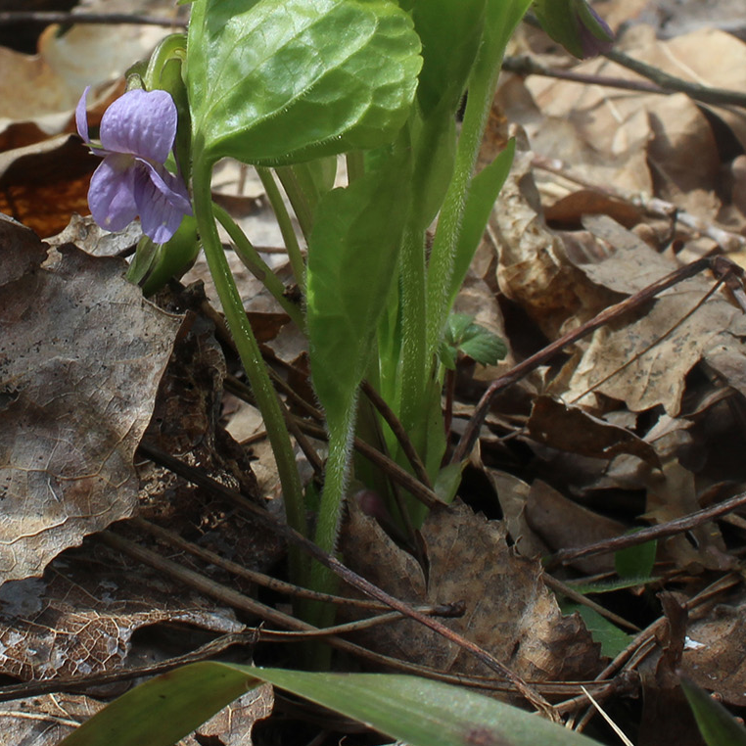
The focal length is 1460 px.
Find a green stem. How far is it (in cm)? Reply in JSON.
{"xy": [247, 349], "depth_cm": 18.5}
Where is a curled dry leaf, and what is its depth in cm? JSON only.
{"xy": [480, 594], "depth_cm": 19.5}
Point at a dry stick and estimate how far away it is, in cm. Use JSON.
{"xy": [352, 575], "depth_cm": 18.0}
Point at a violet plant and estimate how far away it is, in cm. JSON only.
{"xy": [340, 10], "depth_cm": 16.5}
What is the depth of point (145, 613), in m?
0.181
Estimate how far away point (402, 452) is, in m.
0.201
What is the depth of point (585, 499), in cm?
22.9
